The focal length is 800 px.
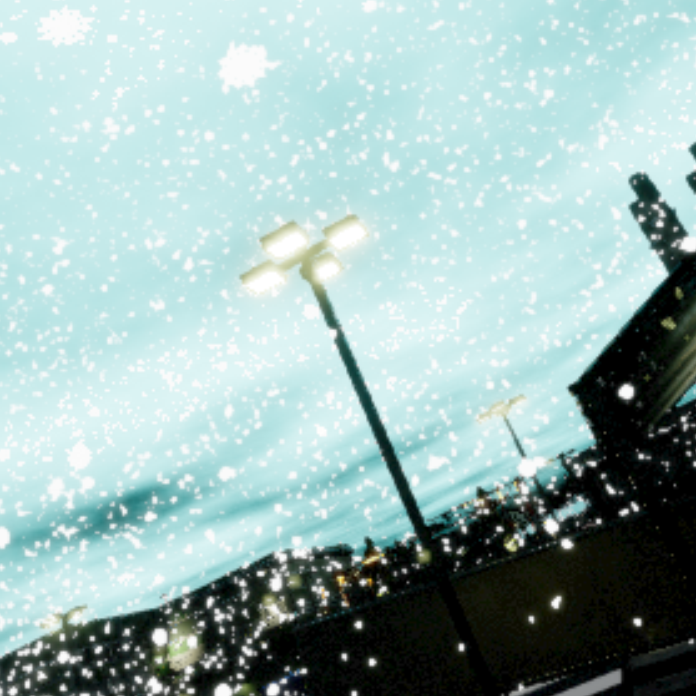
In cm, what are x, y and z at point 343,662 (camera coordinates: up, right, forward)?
(-774, -14, 2124)

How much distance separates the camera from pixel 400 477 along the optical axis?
13.4 meters

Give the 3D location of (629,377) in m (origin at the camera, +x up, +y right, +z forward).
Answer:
(-0.46, 5.39, 15.54)

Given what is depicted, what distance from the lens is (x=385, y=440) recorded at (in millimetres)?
13556

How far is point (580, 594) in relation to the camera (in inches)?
776

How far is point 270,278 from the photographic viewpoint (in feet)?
48.8

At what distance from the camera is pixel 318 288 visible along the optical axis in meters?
14.5

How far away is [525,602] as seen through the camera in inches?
790

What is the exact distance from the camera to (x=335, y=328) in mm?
14211

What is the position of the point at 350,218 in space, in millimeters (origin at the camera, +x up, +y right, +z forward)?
(2423, 42, 14221)

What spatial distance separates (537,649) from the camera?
780 inches

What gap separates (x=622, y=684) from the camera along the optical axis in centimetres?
2183
